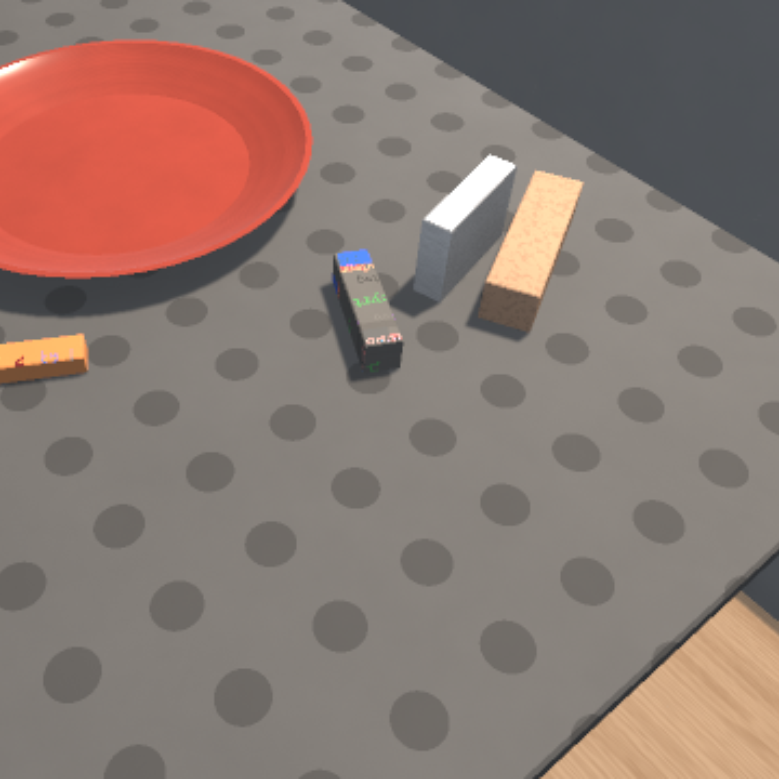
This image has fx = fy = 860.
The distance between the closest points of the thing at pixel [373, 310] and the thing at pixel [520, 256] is 5 centimetres.
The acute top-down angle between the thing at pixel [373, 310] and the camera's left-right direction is 75 degrees.
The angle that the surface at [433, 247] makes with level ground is 90 degrees.
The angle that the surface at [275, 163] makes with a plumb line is 64 degrees.
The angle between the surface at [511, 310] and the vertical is 0 degrees.
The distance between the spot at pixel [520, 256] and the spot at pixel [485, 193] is 4 centimetres.
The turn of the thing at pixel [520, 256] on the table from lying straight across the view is 70 degrees.
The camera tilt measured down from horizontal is 49 degrees.
